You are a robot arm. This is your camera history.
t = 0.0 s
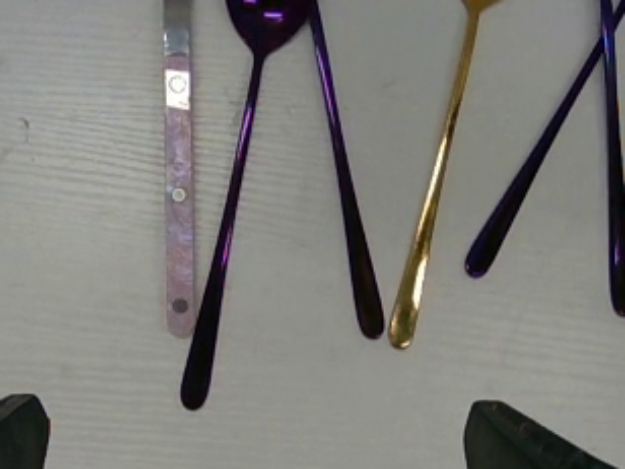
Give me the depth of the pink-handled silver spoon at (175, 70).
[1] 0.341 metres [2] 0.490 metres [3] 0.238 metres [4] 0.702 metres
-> 1
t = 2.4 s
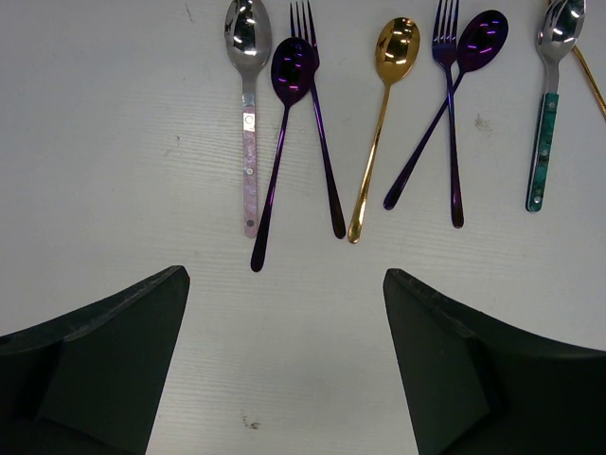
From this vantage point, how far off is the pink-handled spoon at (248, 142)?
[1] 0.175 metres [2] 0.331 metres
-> 2
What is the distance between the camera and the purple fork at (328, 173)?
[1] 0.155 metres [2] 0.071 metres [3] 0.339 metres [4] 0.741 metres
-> 3
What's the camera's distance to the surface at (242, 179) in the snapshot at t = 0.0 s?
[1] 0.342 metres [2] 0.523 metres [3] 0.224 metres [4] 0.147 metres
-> 1
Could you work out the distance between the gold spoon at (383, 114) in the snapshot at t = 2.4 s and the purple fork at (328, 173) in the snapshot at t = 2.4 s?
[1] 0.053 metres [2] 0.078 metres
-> 2
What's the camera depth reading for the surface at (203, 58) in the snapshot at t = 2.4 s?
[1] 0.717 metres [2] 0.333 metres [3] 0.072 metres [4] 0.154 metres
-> 2
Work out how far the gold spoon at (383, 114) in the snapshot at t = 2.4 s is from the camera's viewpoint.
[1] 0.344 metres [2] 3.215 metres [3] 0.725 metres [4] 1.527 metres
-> 1
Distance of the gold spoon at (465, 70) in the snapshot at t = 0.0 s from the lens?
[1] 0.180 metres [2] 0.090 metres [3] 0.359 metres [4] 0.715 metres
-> 3
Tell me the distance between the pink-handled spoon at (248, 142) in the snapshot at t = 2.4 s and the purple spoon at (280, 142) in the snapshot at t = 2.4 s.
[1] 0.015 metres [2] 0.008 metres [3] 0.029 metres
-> 3
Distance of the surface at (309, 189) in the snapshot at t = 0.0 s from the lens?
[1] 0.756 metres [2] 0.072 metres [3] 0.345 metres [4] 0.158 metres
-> 3
